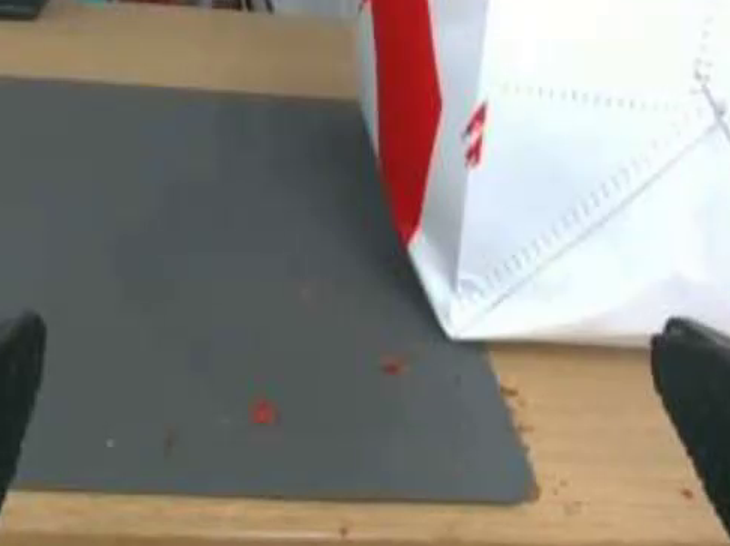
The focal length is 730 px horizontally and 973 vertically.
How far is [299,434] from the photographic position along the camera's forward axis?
28.8cm

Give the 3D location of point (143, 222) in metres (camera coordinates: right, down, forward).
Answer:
(-0.129, -0.022, 0.415)

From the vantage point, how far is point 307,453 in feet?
0.914

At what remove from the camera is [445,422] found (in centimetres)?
30.4

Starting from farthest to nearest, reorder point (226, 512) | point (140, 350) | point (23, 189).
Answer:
point (23, 189) > point (140, 350) > point (226, 512)

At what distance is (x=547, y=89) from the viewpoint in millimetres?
319

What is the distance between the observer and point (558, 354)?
0.359 metres

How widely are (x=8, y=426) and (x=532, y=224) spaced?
0.886ft

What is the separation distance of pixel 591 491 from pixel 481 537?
0.175 ft

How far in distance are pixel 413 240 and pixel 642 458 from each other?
0.425 feet

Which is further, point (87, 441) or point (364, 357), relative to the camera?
point (364, 357)

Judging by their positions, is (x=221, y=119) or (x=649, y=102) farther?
(x=221, y=119)

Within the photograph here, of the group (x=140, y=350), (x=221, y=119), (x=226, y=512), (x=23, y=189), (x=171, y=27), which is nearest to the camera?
(x=226, y=512)

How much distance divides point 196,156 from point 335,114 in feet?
0.457

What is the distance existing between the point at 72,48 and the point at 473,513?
558 millimetres

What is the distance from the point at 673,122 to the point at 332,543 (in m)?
0.198

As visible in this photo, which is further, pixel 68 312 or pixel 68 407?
pixel 68 312

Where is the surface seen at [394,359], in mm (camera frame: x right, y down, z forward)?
(13, 30, 338)

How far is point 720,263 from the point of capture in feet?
1.136

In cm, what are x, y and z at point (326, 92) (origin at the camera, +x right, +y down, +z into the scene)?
(-3.6, -12.1, 66.0)

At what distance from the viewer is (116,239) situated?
0.394m

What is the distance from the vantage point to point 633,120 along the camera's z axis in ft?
1.063

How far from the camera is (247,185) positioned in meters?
0.473
